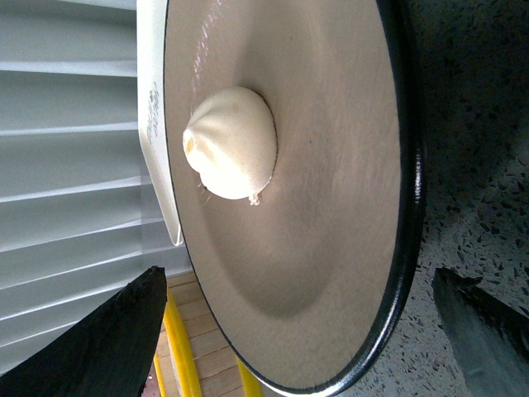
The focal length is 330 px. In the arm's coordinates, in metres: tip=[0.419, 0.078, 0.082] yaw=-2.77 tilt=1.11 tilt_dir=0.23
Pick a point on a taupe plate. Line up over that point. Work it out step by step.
Taupe plate: pixel (306, 272)
Where the gripper would land: (347, 259)
Offset right in the picture ≈ -0.035 m
Offset up in the picture ≈ -0.028 m
Picture right, in the arm's axes = (cos(yaw), sin(yaw)) = (cos(-2.77), sin(-2.77)) = (-0.932, -0.363)
Picture up, in the arm's axes = (-sin(yaw), cos(yaw)) = (0.363, -0.932)
Move = offset right * picture right + offset up * picture up = -0.035 * (-0.932, -0.363) + (-0.028) * (0.363, -0.932) = (0.022, 0.039) m
Goal = tip + move = (0.419, 0.078) + (0.022, 0.039) = (0.441, 0.117) m
Distance to move = sqrt(0.022^2 + 0.039^2) = 0.045 m
Already lined up (within 0.02 m)? 0.045 >= 0.02, so no
